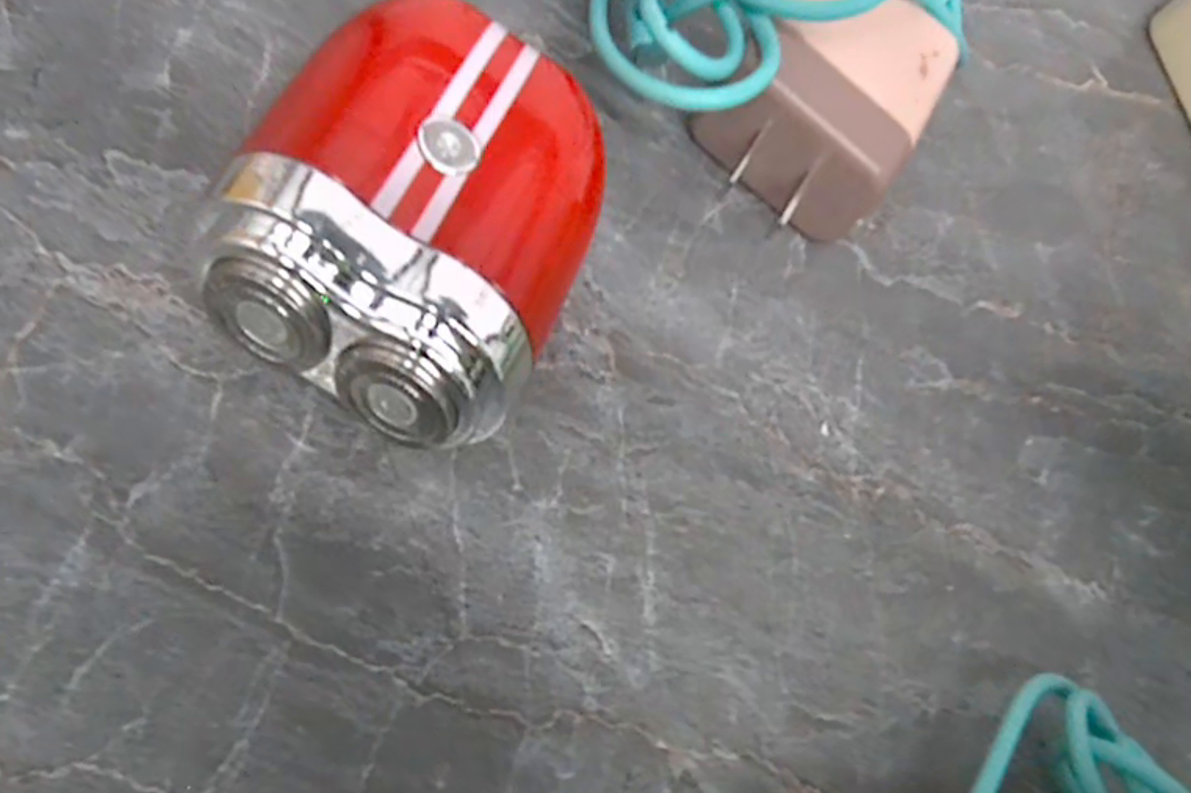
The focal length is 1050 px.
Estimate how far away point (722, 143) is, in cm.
22.5
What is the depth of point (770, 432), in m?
0.212
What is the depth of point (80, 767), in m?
0.148
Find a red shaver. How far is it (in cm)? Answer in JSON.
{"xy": [412, 193], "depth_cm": 15.9}
